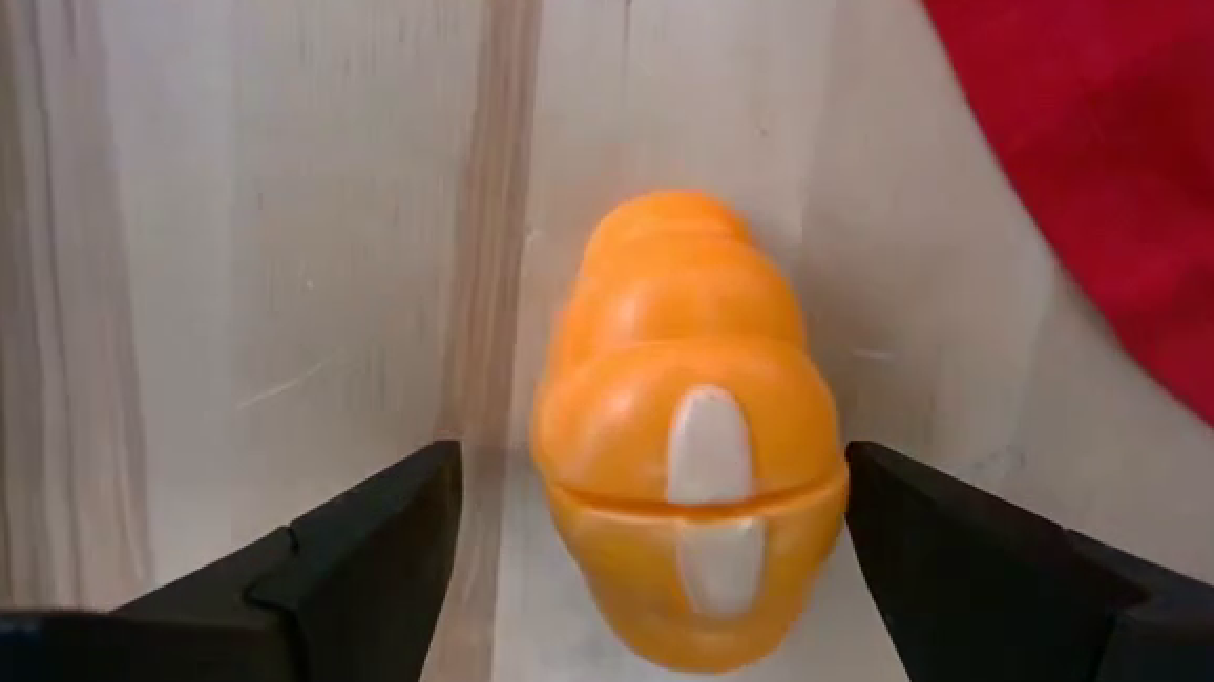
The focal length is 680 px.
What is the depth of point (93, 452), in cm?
11.0
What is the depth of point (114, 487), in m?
0.11
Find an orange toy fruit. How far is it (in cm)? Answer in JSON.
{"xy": [687, 450], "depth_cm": 7.8}
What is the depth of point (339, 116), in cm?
10.2
